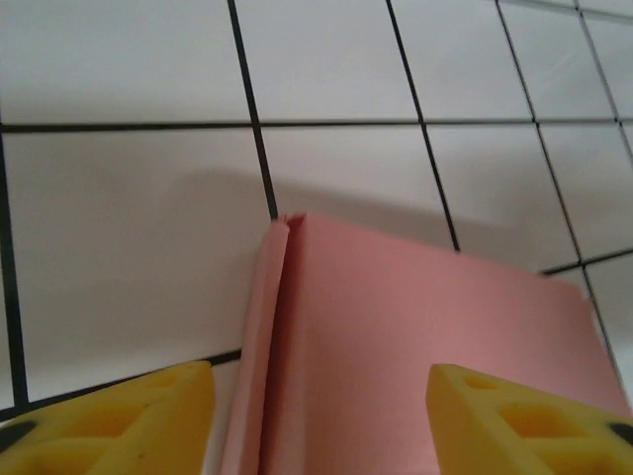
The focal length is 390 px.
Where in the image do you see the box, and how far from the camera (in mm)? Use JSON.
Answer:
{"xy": [415, 336], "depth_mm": 139}

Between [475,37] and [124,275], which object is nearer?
[124,275]

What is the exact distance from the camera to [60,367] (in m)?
0.134

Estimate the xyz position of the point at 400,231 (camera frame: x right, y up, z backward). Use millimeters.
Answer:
(44, 4, -202)

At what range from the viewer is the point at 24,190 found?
0.465ft

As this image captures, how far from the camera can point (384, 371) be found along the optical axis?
129mm

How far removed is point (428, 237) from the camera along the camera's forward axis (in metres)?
0.208

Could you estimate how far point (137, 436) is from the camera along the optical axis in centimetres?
6.1

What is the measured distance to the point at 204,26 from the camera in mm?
185

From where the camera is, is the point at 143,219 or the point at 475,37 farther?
the point at 475,37

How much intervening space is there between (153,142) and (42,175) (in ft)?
0.140

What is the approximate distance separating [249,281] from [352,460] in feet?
0.261

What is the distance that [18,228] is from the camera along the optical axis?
138 mm

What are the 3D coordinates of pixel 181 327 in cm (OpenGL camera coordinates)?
(-5.2, -3.4, -15.2)

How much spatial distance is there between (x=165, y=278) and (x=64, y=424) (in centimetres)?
9.2

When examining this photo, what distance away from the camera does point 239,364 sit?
157 millimetres

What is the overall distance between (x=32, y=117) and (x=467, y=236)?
0.211 meters

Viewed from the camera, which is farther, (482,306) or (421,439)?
(482,306)
